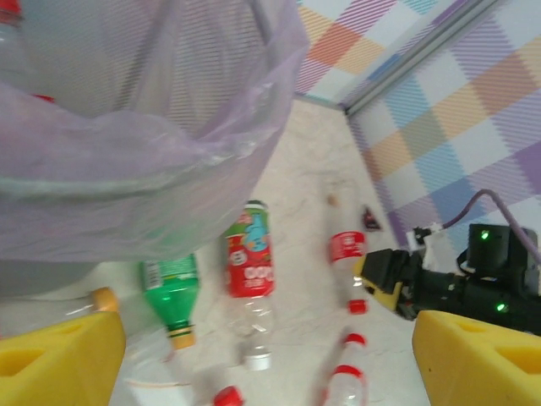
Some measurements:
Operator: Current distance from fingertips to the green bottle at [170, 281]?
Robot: 0.270 meters
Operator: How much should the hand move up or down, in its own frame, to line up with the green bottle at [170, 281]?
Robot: down: 0.148 meters
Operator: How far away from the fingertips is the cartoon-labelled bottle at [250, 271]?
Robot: 0.314 meters
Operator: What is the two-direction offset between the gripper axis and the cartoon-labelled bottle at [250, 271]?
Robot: left: 0.018 meters, then down: 0.177 meters
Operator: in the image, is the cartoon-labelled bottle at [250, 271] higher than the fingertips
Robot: yes
